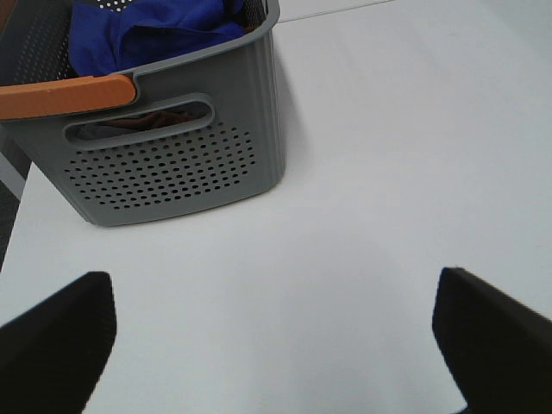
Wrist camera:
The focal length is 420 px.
Please report the offset of the orange handle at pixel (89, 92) from the fingertips as a signed x, y, z triple in inches along the camera axes x right, y up, z backward. (-5.2, 3.9, -7.3)
